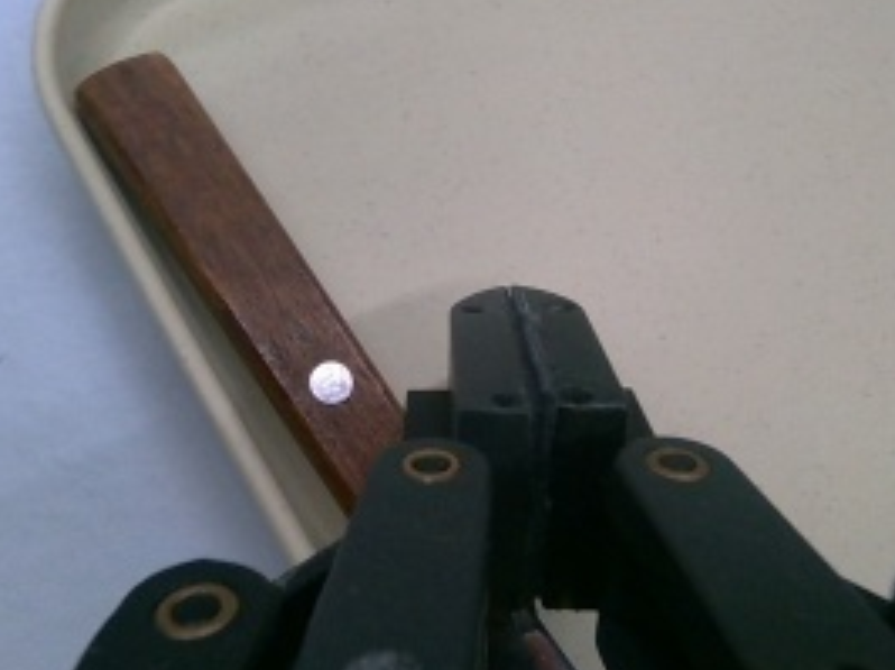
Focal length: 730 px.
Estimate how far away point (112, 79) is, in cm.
10.8
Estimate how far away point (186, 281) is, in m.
0.104
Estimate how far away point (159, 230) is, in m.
0.105
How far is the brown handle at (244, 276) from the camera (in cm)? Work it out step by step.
True span: about 1.4 cm
Opposite edges: (207, 301), (291, 245)
Span in pixels = sqrt((291 - 207)^2 + (301 - 245)^2) = 101 px
Depth = focal length * true span / span in pixels = 730 * 1.4 / 101 = 10.1 cm
